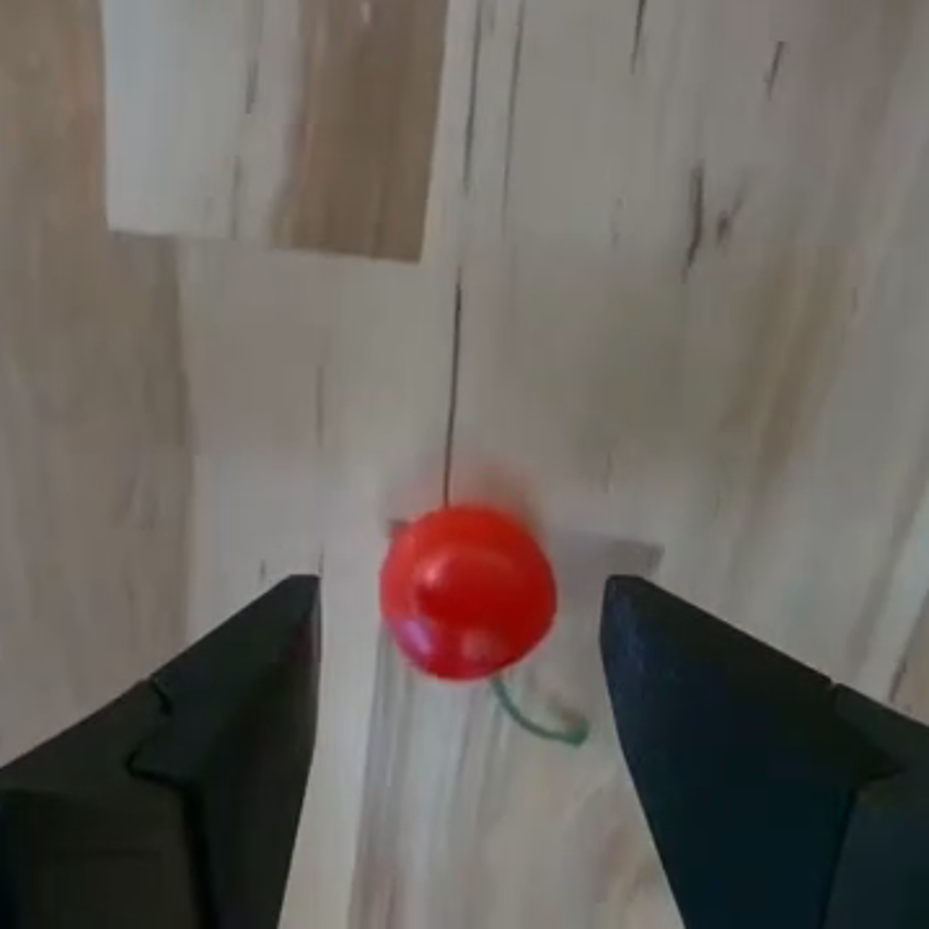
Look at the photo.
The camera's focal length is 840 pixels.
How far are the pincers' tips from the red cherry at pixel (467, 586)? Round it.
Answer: That's about 1 cm.
